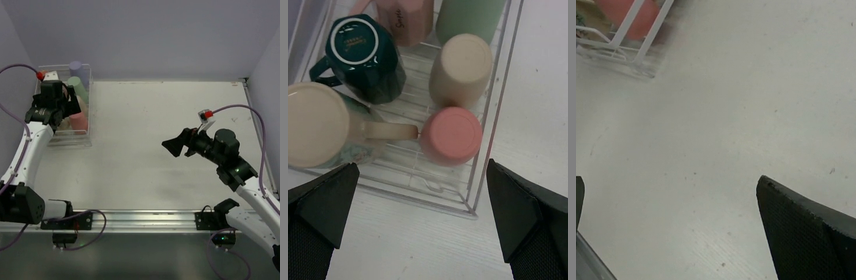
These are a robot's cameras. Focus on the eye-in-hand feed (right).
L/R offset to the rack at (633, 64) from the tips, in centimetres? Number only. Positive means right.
-6.1
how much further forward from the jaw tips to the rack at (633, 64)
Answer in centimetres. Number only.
33.9
